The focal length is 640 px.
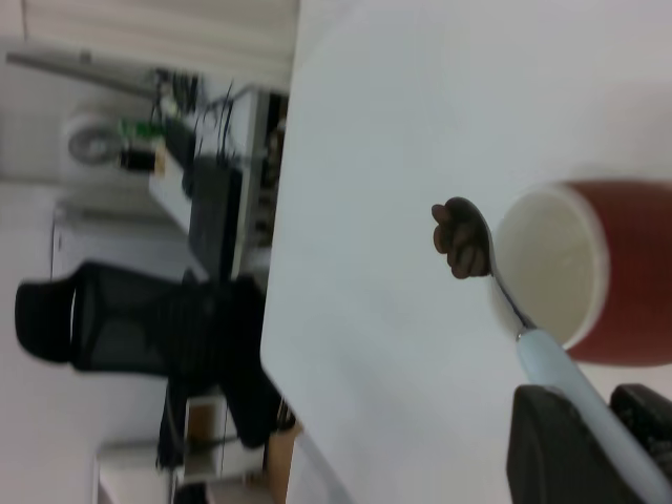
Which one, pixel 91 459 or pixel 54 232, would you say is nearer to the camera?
pixel 54 232

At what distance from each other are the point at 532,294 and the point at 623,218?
5.8 cm

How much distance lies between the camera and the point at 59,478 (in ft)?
10.775

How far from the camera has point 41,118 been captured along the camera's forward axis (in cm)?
261.7

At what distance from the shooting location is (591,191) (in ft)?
0.906

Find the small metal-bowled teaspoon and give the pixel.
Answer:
(498, 284)

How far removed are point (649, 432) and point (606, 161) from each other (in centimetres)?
28.8

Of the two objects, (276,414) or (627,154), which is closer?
(627,154)

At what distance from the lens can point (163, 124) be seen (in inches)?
84.77

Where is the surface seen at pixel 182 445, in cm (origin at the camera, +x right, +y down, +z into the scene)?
(-65.8, 83.2, 285.0)

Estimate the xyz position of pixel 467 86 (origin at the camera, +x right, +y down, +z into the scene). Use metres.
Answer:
(0.104, -0.131, 0.489)

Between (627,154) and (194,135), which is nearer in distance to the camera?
(627,154)

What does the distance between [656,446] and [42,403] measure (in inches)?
133.94

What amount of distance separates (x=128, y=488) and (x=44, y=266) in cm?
134.9

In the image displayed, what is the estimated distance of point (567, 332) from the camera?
0.276 metres

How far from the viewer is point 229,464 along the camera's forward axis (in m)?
3.486

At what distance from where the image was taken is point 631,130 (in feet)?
1.155

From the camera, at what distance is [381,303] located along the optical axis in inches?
23.94
